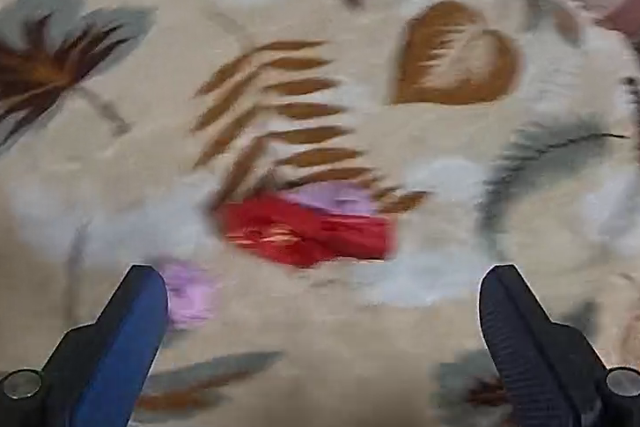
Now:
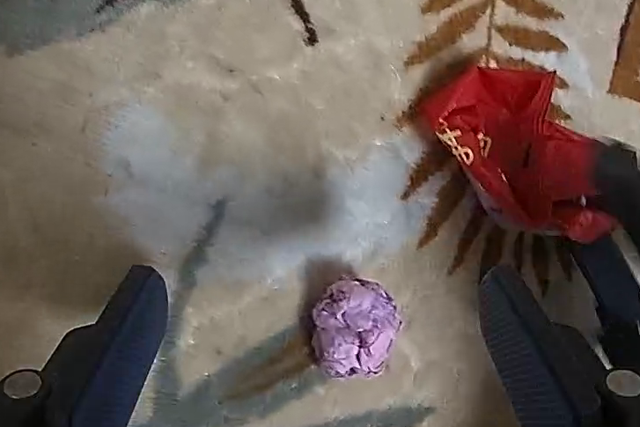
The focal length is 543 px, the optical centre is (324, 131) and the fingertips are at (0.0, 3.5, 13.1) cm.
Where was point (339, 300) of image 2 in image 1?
[175, 279]
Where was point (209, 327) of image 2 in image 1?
[89, 303]
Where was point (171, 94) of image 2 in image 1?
[43, 178]
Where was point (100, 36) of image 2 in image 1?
[4, 157]
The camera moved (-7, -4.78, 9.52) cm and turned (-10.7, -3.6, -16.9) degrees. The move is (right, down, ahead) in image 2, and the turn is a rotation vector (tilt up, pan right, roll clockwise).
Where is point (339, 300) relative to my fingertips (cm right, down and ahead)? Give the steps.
Match in image 1: (175, 279)
Lens distortion: small
Corrected for the turn = (175, 279) rotated by (10.7, 3.6, 16.9) degrees = (194, 132)
Parallax in y = 132 − 300 = -168 px
Pixels from centre = 132 − 131 = 1 px
Depth = (focal length × move down − pixels from centre × move ahead) ÷ parallax = (543 × (-4.78) − 1 × 9.52) ÷ (-168) = (-2595.54 − 9.52) ÷ (-168) = -2605.06 ÷ (-168) = 15.5 cm
Right of the camera ≈ 0.4 cm
Down from the camera ≈ 5.0 cm
From the fingertips = (right, down, depth) − fingertips = (0.4, 5.0, 15.5) − (0.0, 3.5, 13.1) = (0.4, 1.5, 2.4) cm
If I closed now, would that point be between the fingertips? no
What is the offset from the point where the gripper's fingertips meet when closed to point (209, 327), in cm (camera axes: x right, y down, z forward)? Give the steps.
Match in image 1: (89, 303)
Lens distortion: noticeable, but triangulation still works here
Corrected for the turn = (89, 303) rotated by (10.7, 3.6, 16.9) degrees = (111, 129)
Parallax in y = 129 − 327 = -198 px
Pixels from centre = 129 − 131 = -2 px
Depth = (focal length × move down − pixels from centre × move ahead) ÷ parallax = (543 × (-4.78) − (-2) × 9.52) ÷ (-198) = (-2595.54 − (-19.04)) ÷ (-198) = -2576.5 ÷ (-198) = 13.0 cm
Right of the camera ≈ -3.0 cm
Down from the camera ≈ 5.0 cm
From the fingertips = (right, down, depth) − fingertips = (-3.0, 5.0, 13.0) − (0.0, 3.5, 13.1) = (-3.0, 1.5, -0.1) cm
If I closed now, would that point be between the fingertips? maybe
